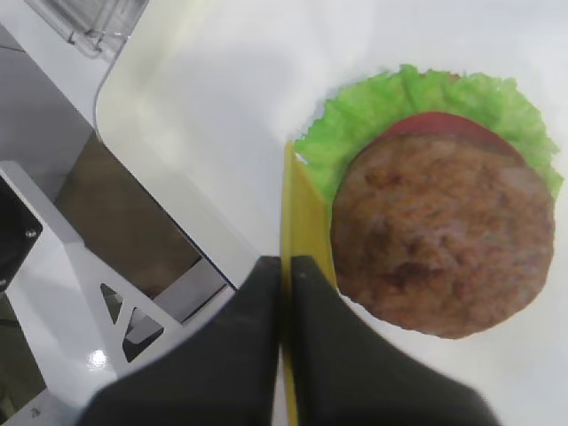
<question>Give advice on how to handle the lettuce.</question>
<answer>Grip it lightly by an edge so the soft leaf doesn't tear or get crushed.</answer>
<question>What's the z-distance of the patty at pixel (x=435, y=240) from the camera in millimeters?</question>
<answer>184</answer>
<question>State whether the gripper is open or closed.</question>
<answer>Closed, or nearly so</answer>
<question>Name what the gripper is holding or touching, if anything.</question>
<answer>A thin yellow slice, likely cheese</answer>
<question>Report the point-to-point distance between pixel (x=208, y=143) and pixel (x=18, y=69). Answer in millimeters.</question>
<answer>1070</answer>
<question>Please tell me whether pixel (x=111, y=314) or pixel (x=366, y=330) is farther from the camera.</question>
<answer>pixel (x=111, y=314)</answer>
<question>Roughly how far is the patty at pixel (x=435, y=240) from pixel (x=1, y=281) in the actual scene in millimeters?</question>
<answer>430</answer>
